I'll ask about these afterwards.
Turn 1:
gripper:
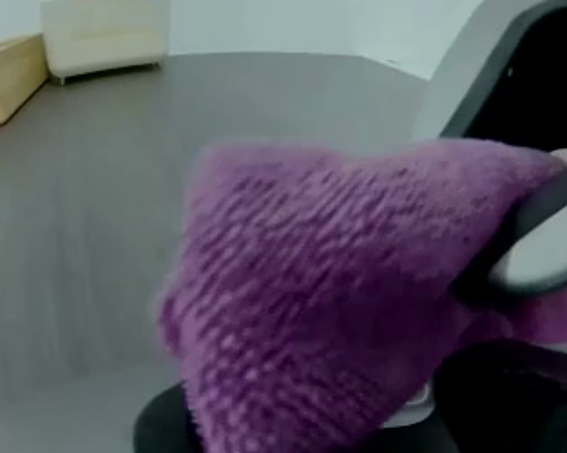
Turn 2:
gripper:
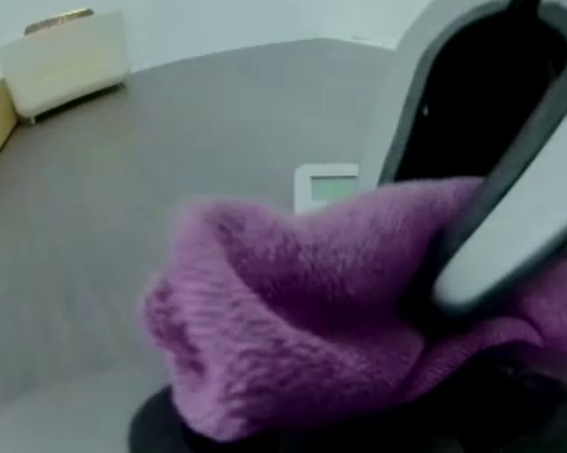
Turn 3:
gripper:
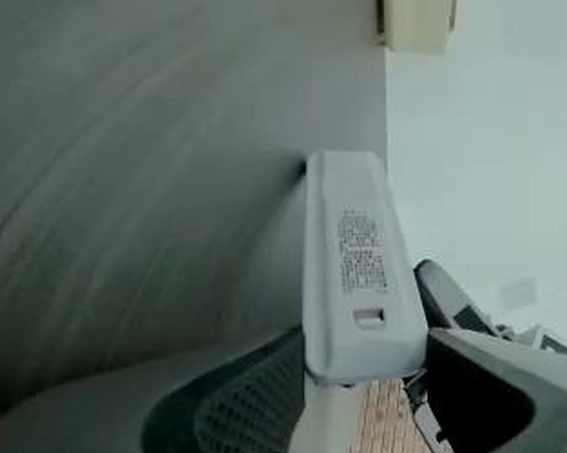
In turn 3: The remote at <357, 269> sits 101 millimeters from the camera.
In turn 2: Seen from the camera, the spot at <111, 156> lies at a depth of 255 millimeters.
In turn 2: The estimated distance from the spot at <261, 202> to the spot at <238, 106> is 191 millimeters.
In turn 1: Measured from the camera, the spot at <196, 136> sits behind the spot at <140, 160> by 35 millimeters.
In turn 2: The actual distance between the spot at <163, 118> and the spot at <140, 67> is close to 358 millimeters.
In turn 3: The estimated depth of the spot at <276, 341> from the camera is 85 millimeters.
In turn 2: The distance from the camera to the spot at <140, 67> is 539 millimeters.
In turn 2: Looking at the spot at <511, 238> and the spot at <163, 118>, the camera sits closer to the spot at <511, 238>.
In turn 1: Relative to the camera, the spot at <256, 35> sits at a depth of 597 millimeters.
